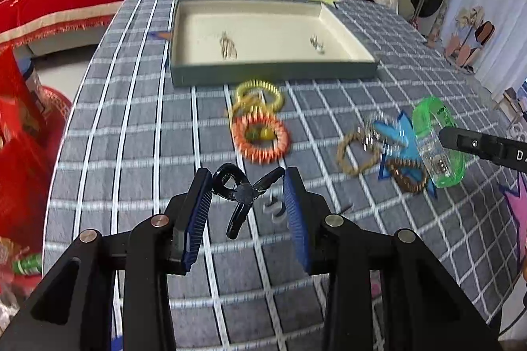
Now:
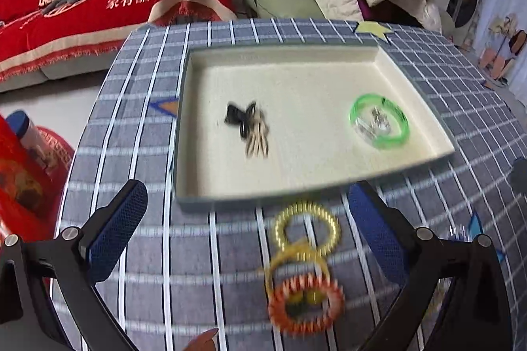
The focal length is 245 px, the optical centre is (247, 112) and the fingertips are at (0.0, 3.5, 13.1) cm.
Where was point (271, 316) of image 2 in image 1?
[235, 144]
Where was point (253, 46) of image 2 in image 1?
out of view
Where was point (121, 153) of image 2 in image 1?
[127, 61]
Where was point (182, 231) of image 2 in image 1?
[172, 97]
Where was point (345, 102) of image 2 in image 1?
[292, 37]
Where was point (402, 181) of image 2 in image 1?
[334, 80]
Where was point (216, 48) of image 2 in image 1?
out of view
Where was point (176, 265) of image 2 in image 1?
[166, 115]
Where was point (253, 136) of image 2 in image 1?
[224, 47]
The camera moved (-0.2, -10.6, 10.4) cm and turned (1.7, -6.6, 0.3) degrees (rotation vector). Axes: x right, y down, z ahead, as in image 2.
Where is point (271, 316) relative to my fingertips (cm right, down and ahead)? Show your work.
Same point in image 1: (235, 144)
Lens distortion: too large to triangulate
Depth ≈ 12.2 cm
Right of the camera ≈ 1.6 cm
Down from the camera ≈ 13.8 cm
From the fingertips = (right, down, depth) - fingertips = (1.6, 13.8, 12.2) - (0.0, 3.5, 13.1) = (1.6, 10.3, -0.9) cm
Between the fingers? no
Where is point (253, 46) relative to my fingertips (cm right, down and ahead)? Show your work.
Same point in image 1: out of view, so can't triangulate
Depth ≈ 32.1 cm
Right of the camera ≈ 0.8 cm
Down from the camera ≈ -8.9 cm
From the fingertips = (right, down, depth) - fingertips = (0.8, -8.9, 32.1) - (0.0, 3.5, 13.1) = (0.8, -12.4, 19.0) cm
Between the fingers? no
